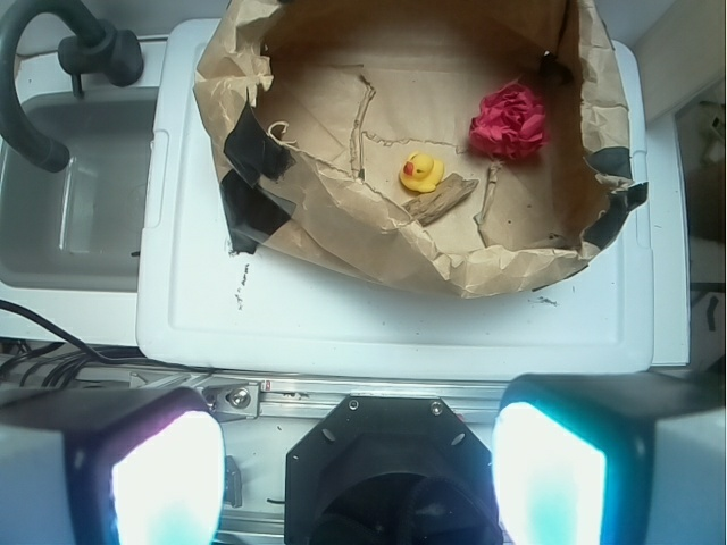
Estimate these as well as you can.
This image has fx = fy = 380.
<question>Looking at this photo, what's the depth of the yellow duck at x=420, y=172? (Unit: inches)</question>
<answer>About 10.9 in.</answer>
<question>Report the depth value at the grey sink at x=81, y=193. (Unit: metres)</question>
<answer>0.313 m from the camera.</answer>
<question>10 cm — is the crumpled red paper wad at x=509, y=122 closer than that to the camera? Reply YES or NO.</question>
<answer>NO.</answer>
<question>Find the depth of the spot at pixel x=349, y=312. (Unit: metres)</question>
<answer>It's about 0.289 m away.</answer>
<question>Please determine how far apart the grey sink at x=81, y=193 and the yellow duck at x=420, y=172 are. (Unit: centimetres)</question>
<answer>They're about 28.9 cm apart.</answer>
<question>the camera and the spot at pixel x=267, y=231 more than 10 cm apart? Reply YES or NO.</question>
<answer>YES.</answer>
